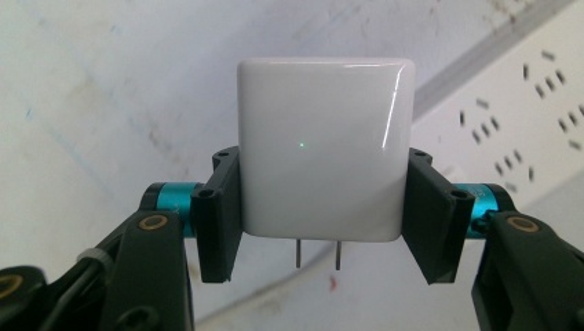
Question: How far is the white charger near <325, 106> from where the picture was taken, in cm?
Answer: 8.5 centimeters from the camera.

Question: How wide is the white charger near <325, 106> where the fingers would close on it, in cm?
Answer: I'd say 5.0 centimeters.

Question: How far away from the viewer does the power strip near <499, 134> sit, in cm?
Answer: Estimated at 17.6 centimeters.

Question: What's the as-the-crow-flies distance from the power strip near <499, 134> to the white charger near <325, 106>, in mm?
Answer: It comes to 145 millimeters.

